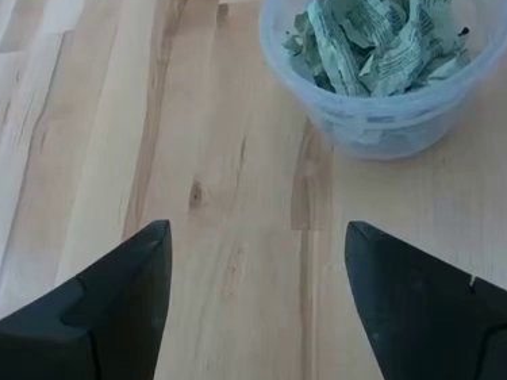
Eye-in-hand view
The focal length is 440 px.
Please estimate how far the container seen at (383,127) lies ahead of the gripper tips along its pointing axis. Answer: 0.088 meters
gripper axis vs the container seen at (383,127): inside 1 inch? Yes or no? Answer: no
